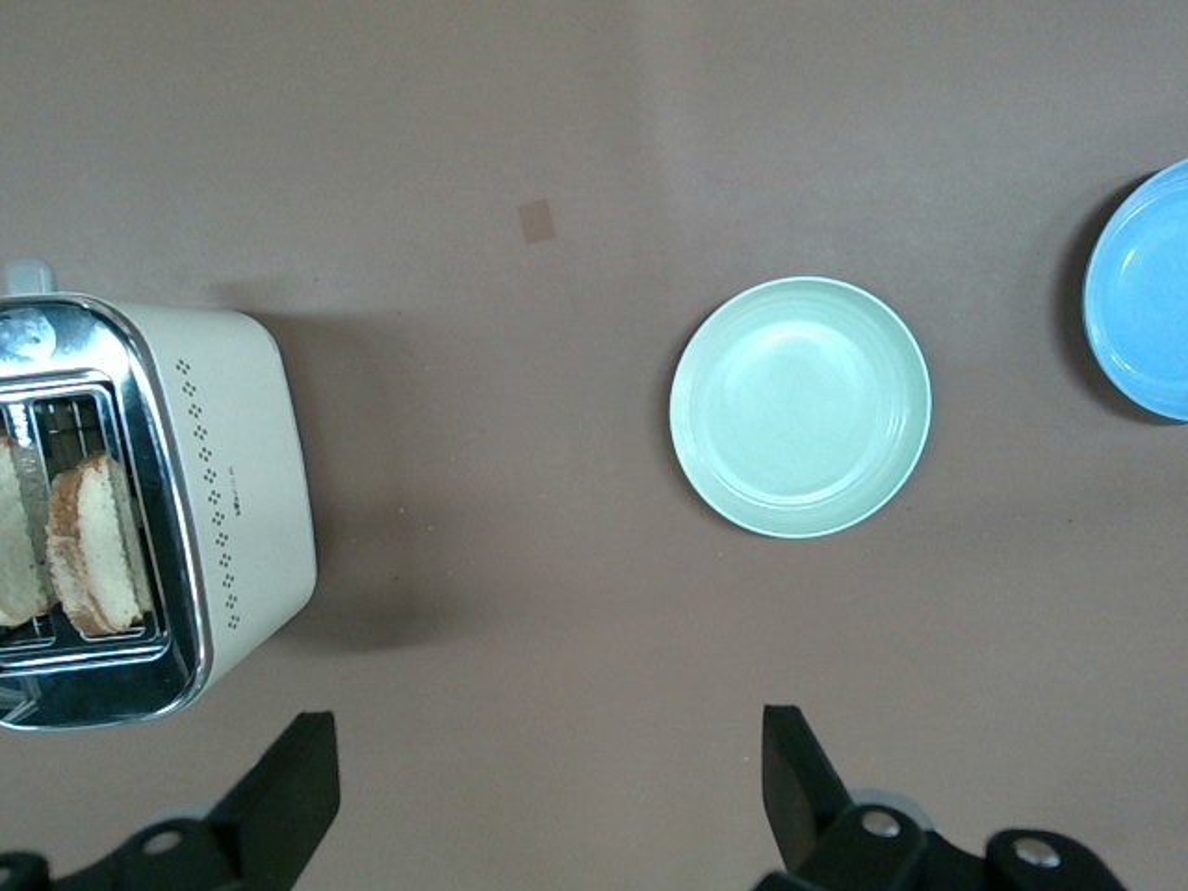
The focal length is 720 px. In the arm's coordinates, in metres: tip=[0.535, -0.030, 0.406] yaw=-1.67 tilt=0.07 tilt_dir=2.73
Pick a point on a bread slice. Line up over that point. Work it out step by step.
Bread slice: pixel (93, 546)
Where the gripper would land: (597, 452)
Error right in the image: about -0.267 m
Error up in the image: about -0.015 m
Image right, in the arm's axes = (cos(yaw), sin(yaw)) = (cos(-1.67), sin(-1.67)) = (-0.099, -0.995)
Image up, in the arm's axes = (-sin(yaw), cos(yaw)) = (0.995, -0.099)
Move = error right * image right + error up * image up = -0.267 * (-0.099, -0.995) + (-0.015) * (0.995, -0.099) = (0.012, 0.267) m
Target = tip + move = (0.535, -0.030) + (0.012, 0.267) = (0.547, 0.237) m
Length of the move = sqrt(0.012^2 + 0.267^2) = 0.267 m
Lined up before moving (within 0.02 m)? 0.267 >= 0.02, so no
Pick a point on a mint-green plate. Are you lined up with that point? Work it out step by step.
Mint-green plate: pixel (802, 394)
Where the gripper would land: (597, 452)
Error right in the image: about 0.160 m
Error up in the image: about 0.044 m
Image right, in the arm's axes = (cos(yaw), sin(yaw)) = (cos(-1.67), sin(-1.67)) = (-0.099, -0.995)
Image up, in the arm's axes = (-sin(yaw), cos(yaw)) = (0.995, -0.099)
Move = error right * image right + error up * image up = 0.160 * (-0.099, -0.995) + 0.044 * (0.995, -0.099) = (0.028, -0.164) m
Target = tip + move = (0.535, -0.030) + (0.028, -0.164) = (0.563, -0.194) m
Length of the move = sqrt(0.028^2 + (-0.164)^2) = 0.166 m
Lined up (within 0.02 m)? 0.166 >= 0.02, so no
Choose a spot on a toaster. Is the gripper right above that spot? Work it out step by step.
Toaster: pixel (175, 390)
Where the gripper would land: (597, 452)
Error right in the image: about -0.238 m
Error up in the image: about 0.065 m
Image right, in the arm's axes = (cos(yaw), sin(yaw)) = (cos(-1.67), sin(-1.67)) = (-0.099, -0.995)
Image up, in the arm's axes = (-sin(yaw), cos(yaw)) = (0.995, -0.099)
Move = error right * image right + error up * image up = -0.238 * (-0.099, -0.995) + 0.065 * (0.995, -0.099) = (0.088, 0.230) m
Target = tip + move = (0.535, -0.030) + (0.088, 0.230) = (0.623, 0.200) m
Length of the move = sqrt(0.088^2 + 0.230^2) = 0.246 m
Lined up (within 0.02 m)? 0.246 >= 0.02, so no
